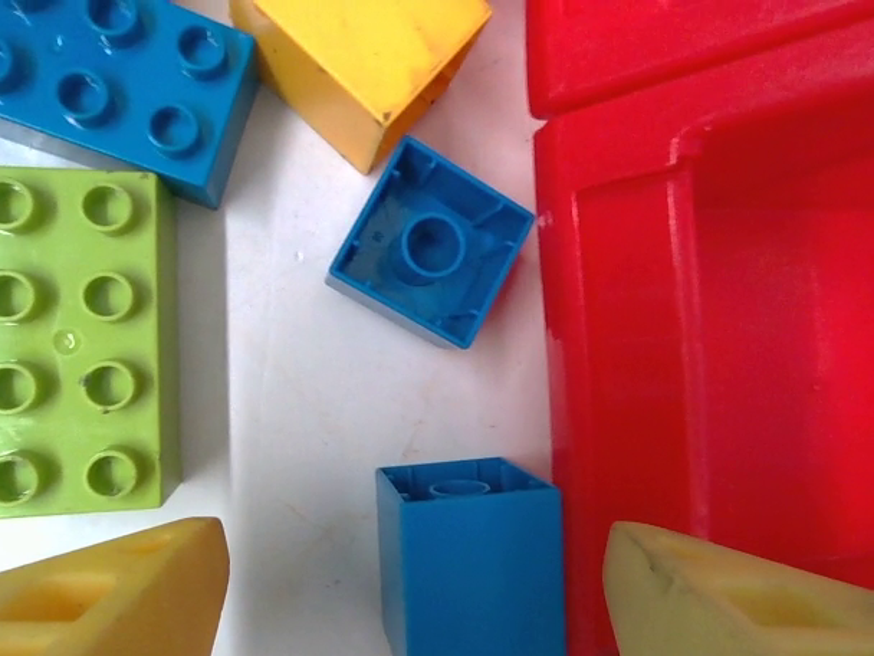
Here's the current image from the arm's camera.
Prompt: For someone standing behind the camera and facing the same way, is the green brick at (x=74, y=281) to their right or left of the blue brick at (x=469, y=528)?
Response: left

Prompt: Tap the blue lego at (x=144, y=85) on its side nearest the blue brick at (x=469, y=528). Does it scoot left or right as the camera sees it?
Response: left

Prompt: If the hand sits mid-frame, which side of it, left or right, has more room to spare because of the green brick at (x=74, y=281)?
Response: right

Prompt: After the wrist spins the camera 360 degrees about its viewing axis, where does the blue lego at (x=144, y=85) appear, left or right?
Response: left

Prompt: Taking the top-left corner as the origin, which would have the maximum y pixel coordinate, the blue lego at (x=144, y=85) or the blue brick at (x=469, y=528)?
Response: the blue brick

